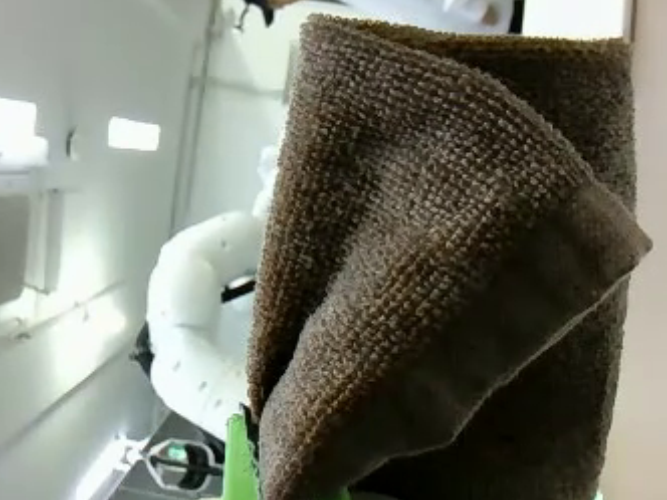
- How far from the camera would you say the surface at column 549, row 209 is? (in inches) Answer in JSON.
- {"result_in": 4.0}
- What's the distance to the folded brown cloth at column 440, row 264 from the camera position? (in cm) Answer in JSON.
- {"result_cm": 10.4}
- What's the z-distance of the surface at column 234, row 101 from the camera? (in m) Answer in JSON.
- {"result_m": 5.557}
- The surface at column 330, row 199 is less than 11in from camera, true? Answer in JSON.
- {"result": true}
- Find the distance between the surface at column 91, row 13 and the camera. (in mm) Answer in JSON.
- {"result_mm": 3683}
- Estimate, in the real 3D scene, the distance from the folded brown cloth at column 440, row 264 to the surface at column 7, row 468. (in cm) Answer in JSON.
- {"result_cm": 368.6}
